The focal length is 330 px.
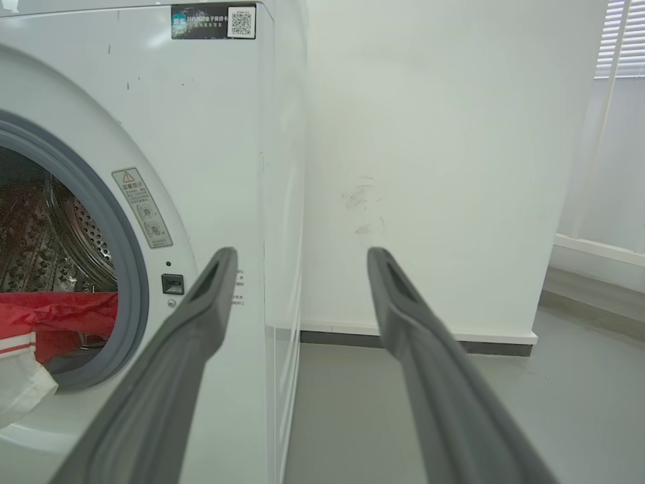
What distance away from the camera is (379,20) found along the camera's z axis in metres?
0.784

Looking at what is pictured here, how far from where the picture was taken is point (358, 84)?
0.829 m

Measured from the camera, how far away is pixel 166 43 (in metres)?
0.246

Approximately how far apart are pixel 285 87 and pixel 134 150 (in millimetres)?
174

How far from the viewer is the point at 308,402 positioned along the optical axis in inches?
32.56

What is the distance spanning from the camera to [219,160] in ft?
0.894

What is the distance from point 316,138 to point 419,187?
0.302 metres

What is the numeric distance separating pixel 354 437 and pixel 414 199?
599mm

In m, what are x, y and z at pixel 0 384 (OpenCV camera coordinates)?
(-0.306, 0.136, 0.282)

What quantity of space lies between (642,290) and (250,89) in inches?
68.69

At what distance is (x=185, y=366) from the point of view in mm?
72

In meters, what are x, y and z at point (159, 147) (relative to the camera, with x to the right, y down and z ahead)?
(-0.138, -0.080, 0.270)

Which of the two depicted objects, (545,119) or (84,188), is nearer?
(84,188)

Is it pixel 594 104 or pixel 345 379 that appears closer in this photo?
pixel 345 379

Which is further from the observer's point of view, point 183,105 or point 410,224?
point 410,224

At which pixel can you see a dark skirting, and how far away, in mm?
(361, 341), 1043 mm

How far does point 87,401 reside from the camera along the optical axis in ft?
1.285

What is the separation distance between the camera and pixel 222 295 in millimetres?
90
